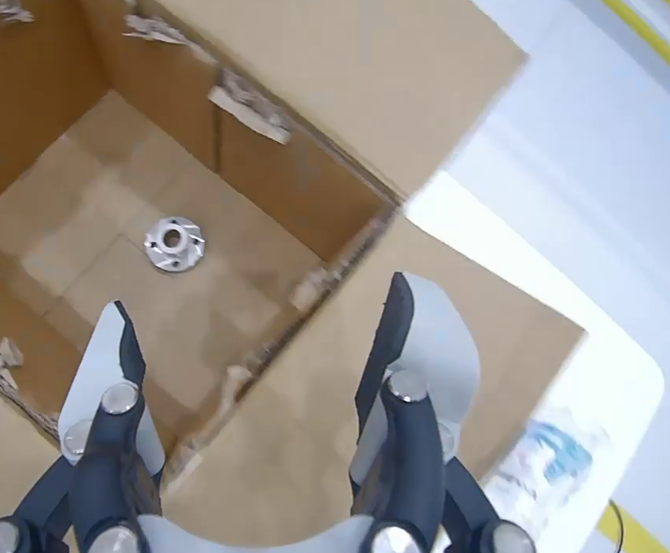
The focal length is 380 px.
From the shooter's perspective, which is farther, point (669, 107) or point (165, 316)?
point (669, 107)

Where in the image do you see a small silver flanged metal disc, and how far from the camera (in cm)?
(173, 245), 35.3 cm

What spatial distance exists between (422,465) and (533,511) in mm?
379

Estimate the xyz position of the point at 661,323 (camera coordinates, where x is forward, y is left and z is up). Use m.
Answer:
(1.330, -1.041, -0.155)

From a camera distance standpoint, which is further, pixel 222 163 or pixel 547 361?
pixel 222 163

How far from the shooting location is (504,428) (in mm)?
209

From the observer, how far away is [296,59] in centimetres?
23.8

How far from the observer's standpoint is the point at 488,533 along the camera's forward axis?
0.245 feet

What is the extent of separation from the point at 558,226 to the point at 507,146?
29.8 cm

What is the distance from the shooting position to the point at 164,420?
0.325m

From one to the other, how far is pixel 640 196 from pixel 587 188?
0.225 metres

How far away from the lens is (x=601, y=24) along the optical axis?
1545 mm

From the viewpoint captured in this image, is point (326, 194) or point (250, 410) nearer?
point (250, 410)

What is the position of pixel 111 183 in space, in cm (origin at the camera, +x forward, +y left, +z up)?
(34.7, 22.1, 8.9)

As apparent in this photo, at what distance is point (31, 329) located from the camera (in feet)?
0.883

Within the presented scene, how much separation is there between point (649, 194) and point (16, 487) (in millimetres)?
1817

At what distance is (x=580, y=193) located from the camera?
1340 millimetres

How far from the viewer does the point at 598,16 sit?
155.0 cm
